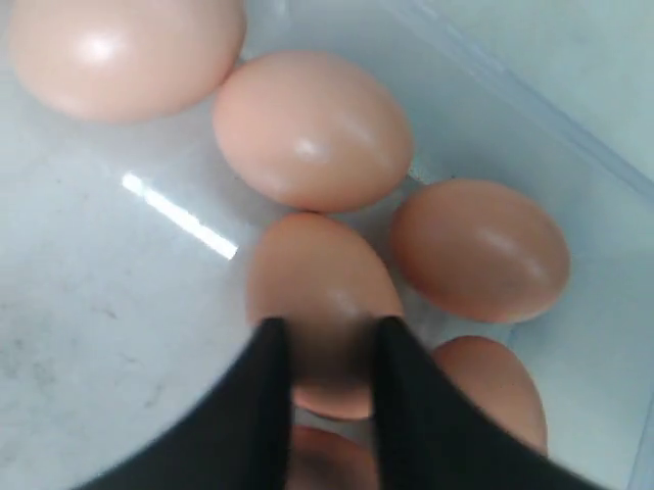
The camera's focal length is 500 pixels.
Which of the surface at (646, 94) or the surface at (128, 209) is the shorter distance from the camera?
the surface at (128, 209)
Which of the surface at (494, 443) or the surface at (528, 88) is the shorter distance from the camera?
the surface at (494, 443)
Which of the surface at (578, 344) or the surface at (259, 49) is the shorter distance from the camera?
the surface at (259, 49)
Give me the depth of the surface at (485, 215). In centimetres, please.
14.3 cm
